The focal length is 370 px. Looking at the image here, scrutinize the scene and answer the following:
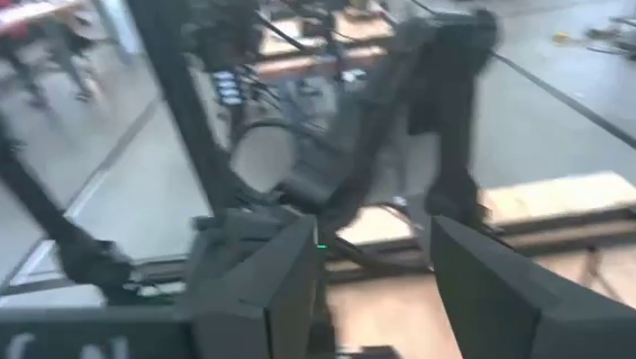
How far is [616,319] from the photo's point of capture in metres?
0.051

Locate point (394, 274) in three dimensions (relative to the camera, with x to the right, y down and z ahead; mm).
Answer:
(138, 168, 650)

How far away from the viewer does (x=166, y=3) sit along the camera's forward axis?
388mm

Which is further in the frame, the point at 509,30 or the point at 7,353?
the point at 509,30

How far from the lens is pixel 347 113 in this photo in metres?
0.357

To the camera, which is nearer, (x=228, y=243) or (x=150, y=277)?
(x=228, y=243)

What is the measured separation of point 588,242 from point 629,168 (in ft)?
5.912

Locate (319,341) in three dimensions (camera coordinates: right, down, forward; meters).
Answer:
(0.002, 0.124, 0.282)

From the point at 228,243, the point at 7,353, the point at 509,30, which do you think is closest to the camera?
the point at 7,353

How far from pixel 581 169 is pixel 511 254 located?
2383 millimetres

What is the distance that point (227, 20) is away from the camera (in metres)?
1.952

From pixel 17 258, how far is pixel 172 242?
953mm

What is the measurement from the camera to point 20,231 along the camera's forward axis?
2.444 m

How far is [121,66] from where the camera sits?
518.7 cm

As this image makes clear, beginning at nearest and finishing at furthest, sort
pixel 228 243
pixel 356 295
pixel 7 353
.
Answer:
pixel 7 353, pixel 228 243, pixel 356 295

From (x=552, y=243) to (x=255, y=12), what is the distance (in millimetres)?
1868

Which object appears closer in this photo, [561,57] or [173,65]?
[173,65]

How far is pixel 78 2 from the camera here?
13.700 feet

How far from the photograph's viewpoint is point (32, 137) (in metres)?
3.721

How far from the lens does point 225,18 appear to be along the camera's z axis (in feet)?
6.369

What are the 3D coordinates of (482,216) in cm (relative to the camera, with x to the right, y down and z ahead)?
(25.6, 5.7, 55.8)

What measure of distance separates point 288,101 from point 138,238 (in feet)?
4.010

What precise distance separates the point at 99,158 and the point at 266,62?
6.804 ft
